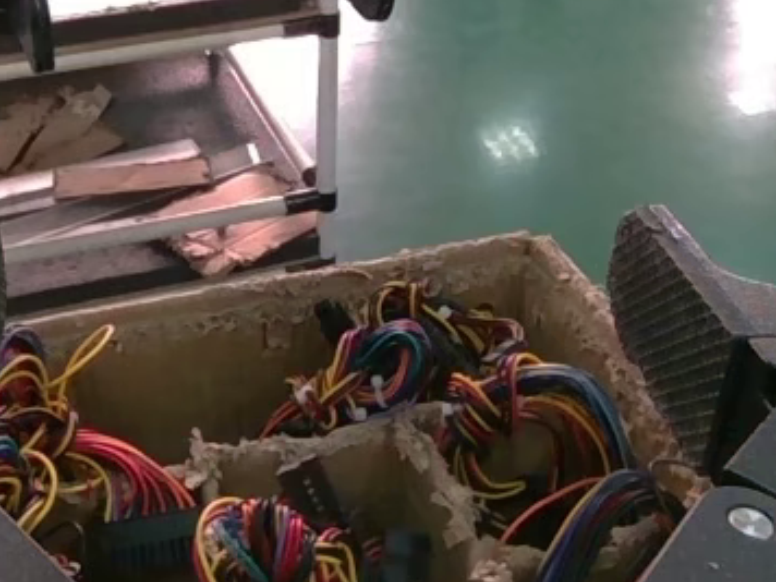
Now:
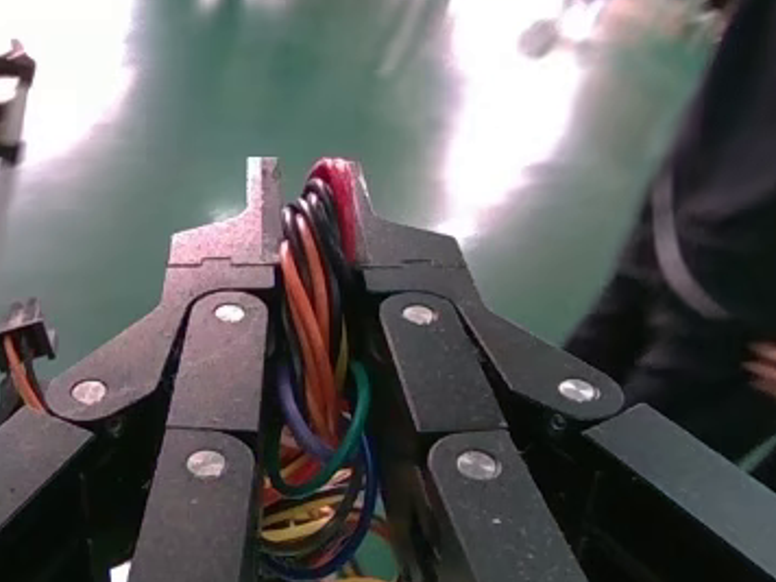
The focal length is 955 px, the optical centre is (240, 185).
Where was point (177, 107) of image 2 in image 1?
[442, 12]
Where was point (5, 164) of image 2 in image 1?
[327, 37]
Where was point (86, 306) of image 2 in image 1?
[407, 210]
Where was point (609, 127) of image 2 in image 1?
out of view
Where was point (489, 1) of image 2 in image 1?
out of view
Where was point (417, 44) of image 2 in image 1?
out of view
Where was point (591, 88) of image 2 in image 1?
out of view
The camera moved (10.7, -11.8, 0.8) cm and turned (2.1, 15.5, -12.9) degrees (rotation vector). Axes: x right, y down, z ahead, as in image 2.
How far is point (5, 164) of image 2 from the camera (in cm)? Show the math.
Match in image 1: (327, 37)
Lens distortion: small
Without the rotation = (327, 37) rotated by (-2.1, -15.5, 12.9) degrees = (96, 66)
Parallax in y = 66 - 164 = -98 px
Pixels from centre = 66 - 185 = -119 px
Depth = (focal length × move down - pixels from centre × move ahead) / parallax = (955 × (-11.8) - (-119) × 0.8) / (-98) = (-11269 - (-95.2)) / (-98) = -11173.8 / (-98) = 114.0 cm
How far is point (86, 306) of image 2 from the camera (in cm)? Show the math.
Match in image 1: (407, 210)
Lens distortion: small
Without the rotation = (407, 210) rotated by (-2.1, -15.5, 12.9) degrees = (135, 252)
Parallax in y = 252 - 306 = -54 px
Pixels from centre = 252 - 185 = 67 px
Depth = (focal length × move down - pixels from centre × move ahead) / parallax = (955 × (-11.8) - 67 × 0.8) / (-54) = (-11269 - 53.6) / (-54) = -11322.6 / (-54) = 209.7 cm
